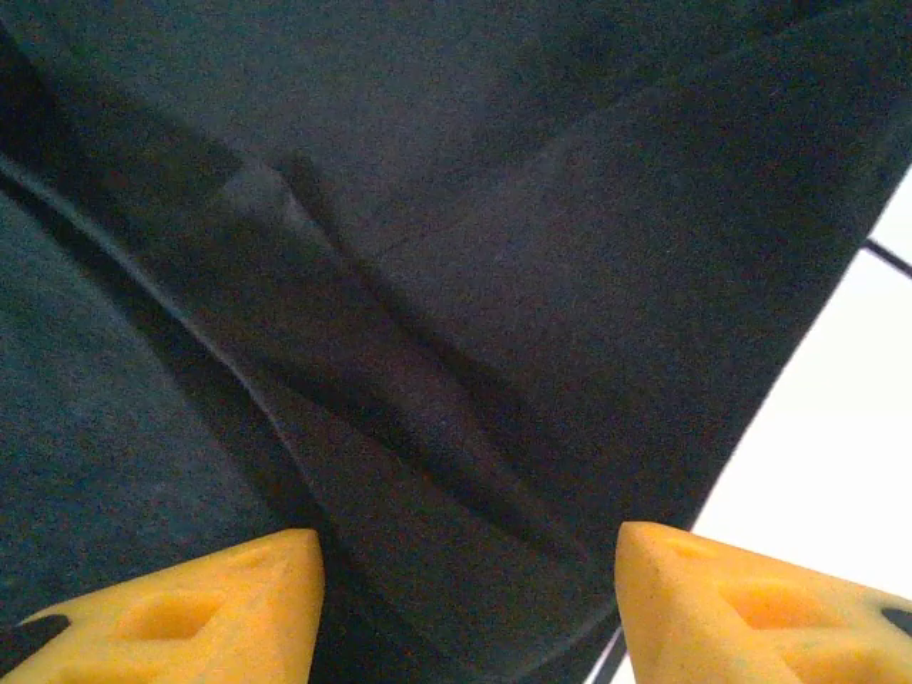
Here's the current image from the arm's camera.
1. Along the viewing direction, how far away is the black cloth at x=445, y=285 (centimetres)? Number only.
13.1
2. For the black cloth, give the up-or-down offset from the gripper's boresight in the wrist image. I need it in centimetres.
up 2.7
